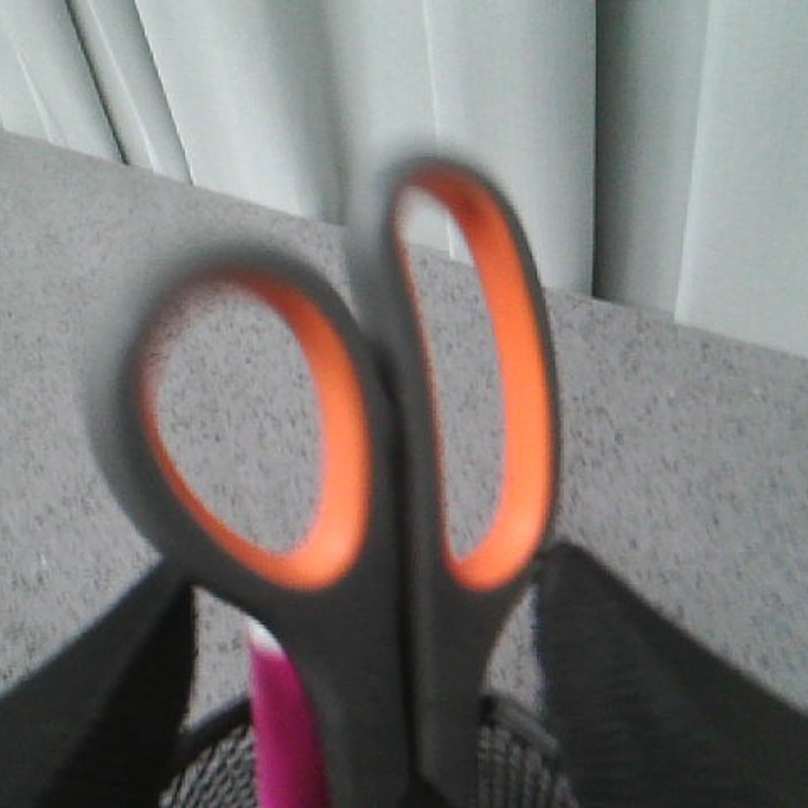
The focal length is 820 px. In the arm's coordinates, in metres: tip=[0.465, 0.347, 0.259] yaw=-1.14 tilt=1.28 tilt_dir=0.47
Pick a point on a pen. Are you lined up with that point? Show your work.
Pen: pixel (287, 726)
Where the gripper would land if lowered straight down: (380, 610)
Error right in the picture ≈ -0.014 m
Error up in the picture ≈ -0.012 m
Picture right, in the arm's axes = (cos(yaw), sin(yaw)) = (cos(-1.14), sin(-1.14)) = (0.418, -0.909)
Picture up, in the arm's axes = (-sin(yaw), cos(yaw)) = (0.909, 0.418)
Move = error right × picture right + error up × picture up = -0.014 × (0.418, -0.909) + (-0.012) × (0.909, 0.418) = (-0.017, 0.008) m
Goal = tip + move = (0.465, 0.347) + (-0.017, 0.008) = (0.448, 0.355) m
Distance to move = √((-0.017)² + 0.008²) = 0.019 m
Lined up (within 0.02 m)? 0.019 < 0.02, so yes
